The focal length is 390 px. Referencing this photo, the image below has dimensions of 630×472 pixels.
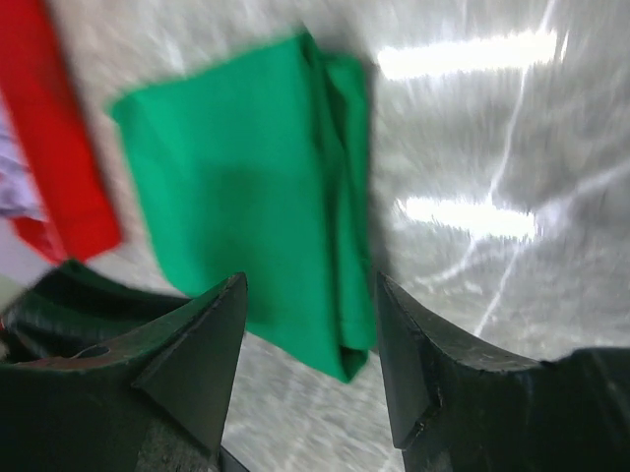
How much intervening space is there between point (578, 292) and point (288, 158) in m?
0.153

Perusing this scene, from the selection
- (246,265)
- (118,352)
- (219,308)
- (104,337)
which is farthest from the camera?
(246,265)

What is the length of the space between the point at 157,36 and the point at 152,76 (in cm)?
3.8

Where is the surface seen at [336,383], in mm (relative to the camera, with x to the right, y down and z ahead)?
(10, 120, 311)

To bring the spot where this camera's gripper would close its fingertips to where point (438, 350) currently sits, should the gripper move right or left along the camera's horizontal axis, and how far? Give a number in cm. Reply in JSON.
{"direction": "right", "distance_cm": 2.8}

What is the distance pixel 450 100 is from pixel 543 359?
0.442 ft

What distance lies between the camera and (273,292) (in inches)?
10.47

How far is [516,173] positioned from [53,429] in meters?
0.172

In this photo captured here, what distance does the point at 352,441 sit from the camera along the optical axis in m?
0.327

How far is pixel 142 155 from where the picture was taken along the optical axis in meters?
0.329

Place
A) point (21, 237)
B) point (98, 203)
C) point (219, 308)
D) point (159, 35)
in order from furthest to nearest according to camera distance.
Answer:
1. point (21, 237)
2. point (98, 203)
3. point (159, 35)
4. point (219, 308)

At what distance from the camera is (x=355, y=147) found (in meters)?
0.202

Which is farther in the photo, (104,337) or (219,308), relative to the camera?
(104,337)

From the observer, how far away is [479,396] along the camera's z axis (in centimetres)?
4.8

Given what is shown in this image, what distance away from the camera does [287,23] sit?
0.215 metres

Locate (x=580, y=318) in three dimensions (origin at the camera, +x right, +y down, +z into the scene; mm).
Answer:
(112, 37, 167)

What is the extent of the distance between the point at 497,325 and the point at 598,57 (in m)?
0.126

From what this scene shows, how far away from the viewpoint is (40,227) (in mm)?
630

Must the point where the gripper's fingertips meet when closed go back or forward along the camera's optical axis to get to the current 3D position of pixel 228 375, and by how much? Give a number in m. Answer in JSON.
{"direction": "back", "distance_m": 0.028}

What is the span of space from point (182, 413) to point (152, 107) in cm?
27.6

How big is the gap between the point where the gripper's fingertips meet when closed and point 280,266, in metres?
0.106

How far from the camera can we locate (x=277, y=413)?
406mm

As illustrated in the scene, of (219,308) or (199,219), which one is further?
(199,219)

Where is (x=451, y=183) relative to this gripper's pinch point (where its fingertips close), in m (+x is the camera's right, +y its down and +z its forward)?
(0.067, -0.043, 0.036)

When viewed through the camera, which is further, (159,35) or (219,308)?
(159,35)

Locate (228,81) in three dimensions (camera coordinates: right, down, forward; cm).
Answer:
(-5.6, -9.2, 23.0)

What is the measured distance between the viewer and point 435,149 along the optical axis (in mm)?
185
